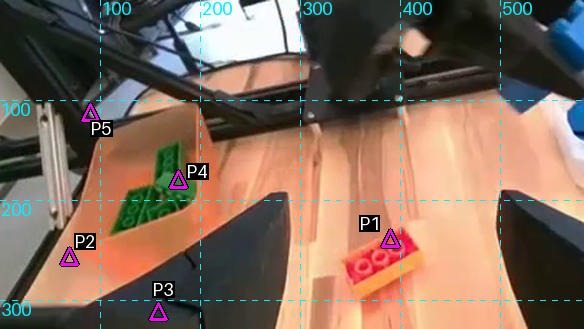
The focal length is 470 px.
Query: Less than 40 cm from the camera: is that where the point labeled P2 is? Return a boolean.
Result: False
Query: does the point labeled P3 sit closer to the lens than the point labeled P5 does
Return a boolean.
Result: True
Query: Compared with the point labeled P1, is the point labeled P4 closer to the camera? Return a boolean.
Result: False
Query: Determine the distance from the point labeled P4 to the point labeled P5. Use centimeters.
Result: 18.6 cm.
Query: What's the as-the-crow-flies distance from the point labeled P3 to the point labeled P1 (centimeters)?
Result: 35.6 cm.
